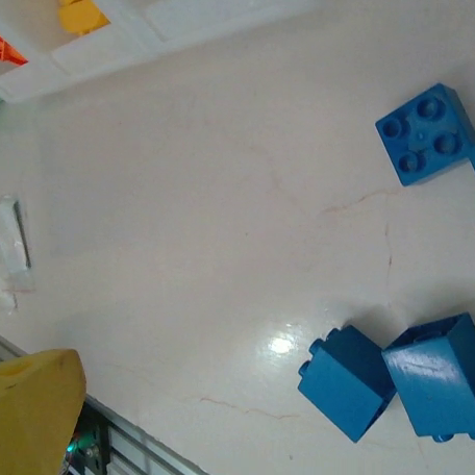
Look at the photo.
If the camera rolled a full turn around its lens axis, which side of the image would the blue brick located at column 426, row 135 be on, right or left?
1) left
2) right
2)
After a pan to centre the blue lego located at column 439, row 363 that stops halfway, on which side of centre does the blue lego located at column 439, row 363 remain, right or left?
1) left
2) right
2)
